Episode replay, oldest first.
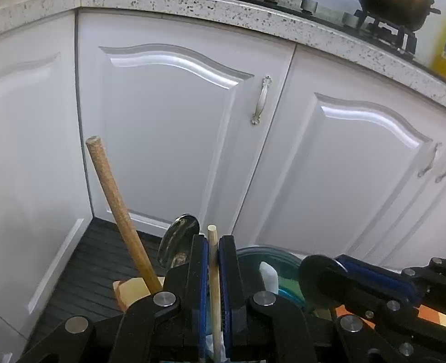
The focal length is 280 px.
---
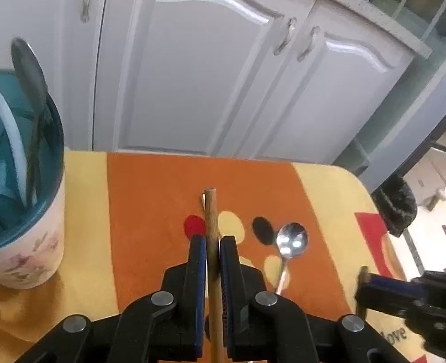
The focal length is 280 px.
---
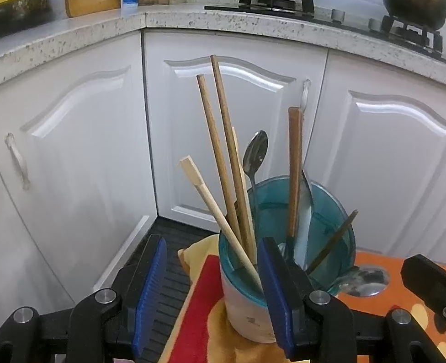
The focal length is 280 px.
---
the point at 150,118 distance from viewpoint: 78.1 cm.
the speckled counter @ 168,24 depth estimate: 57.5 cm.
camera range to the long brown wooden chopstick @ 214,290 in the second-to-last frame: 11.1 cm.
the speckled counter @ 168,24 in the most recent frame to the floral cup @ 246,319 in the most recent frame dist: 61.4 cm.
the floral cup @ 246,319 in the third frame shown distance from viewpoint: 23.4 cm.
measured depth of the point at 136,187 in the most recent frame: 83.1 cm.
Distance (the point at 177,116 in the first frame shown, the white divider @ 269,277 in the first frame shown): 48.2 cm.
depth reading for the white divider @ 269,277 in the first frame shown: 17.9 cm.
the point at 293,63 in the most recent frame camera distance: 57.5 cm.
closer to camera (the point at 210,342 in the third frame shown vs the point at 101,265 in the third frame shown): The point at 210,342 in the third frame shown.
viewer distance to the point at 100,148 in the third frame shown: 60.1 cm.
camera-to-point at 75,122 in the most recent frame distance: 49.7 cm.
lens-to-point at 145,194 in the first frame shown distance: 77.2 cm.
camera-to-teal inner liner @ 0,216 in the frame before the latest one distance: 15.6 cm.
